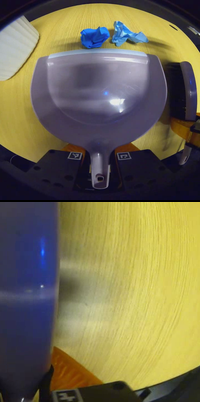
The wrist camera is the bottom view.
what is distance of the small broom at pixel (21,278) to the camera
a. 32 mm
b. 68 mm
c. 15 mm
b. 68 mm
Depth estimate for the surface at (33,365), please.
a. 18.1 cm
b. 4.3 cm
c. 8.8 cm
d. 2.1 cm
c. 8.8 cm
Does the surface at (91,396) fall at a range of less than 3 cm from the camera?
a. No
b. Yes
a. No
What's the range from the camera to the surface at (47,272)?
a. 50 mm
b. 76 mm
b. 76 mm
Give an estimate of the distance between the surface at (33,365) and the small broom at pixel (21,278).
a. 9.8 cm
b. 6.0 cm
b. 6.0 cm
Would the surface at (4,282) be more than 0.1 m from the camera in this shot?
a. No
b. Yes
a. No
